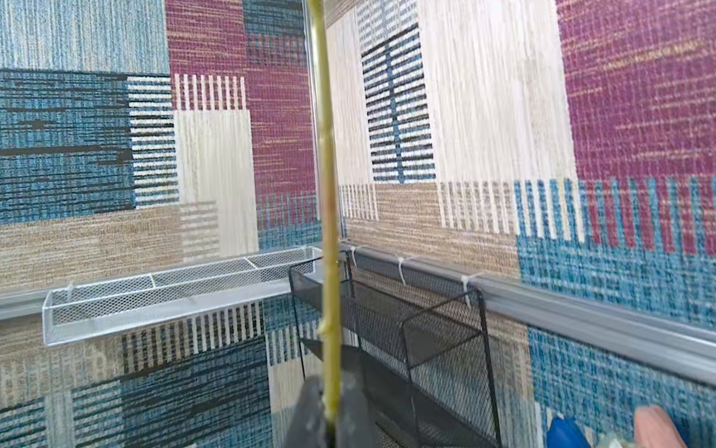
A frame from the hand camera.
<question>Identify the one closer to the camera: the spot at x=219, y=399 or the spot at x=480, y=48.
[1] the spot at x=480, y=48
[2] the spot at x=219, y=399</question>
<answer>[1]</answer>
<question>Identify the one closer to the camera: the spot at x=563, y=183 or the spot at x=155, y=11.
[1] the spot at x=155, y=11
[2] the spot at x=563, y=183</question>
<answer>[2]</answer>
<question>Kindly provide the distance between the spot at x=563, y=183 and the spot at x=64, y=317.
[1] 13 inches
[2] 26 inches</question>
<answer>[2]</answer>
